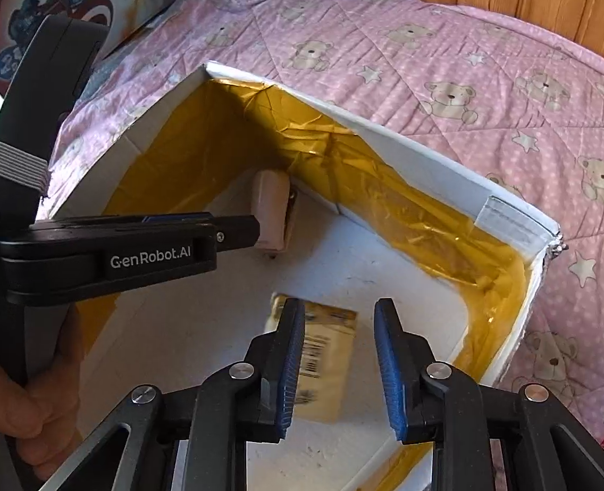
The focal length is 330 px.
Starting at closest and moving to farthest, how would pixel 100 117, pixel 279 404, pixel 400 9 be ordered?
pixel 279 404
pixel 400 9
pixel 100 117

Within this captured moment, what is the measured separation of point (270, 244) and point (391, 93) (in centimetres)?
19.9

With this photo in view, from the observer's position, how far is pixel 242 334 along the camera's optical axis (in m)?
0.234

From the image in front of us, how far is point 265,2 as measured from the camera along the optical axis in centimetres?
42.1

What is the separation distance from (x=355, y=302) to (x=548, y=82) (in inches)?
13.10

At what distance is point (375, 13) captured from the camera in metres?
0.370

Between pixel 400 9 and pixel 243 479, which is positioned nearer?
pixel 243 479

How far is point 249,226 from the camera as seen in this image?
0.194m

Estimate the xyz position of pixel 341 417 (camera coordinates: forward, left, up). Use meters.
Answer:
(0.195, -0.024, -0.114)

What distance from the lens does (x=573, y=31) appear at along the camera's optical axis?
24.5 cm

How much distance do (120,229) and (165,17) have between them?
23.08 inches

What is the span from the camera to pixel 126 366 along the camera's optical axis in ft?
0.801

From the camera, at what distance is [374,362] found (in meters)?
0.205

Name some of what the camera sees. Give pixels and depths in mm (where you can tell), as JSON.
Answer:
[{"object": "quilt", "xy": [526, 94], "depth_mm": 263}, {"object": "box floor", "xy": [396, 292]}, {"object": "gold tissue pack", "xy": [326, 360], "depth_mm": 191}]

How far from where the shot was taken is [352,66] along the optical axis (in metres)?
0.326

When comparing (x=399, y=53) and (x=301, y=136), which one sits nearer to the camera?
(x=301, y=136)

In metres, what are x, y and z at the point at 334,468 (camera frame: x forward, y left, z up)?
(0.181, -0.017, -0.149)

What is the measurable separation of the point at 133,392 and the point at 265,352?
4.0 cm
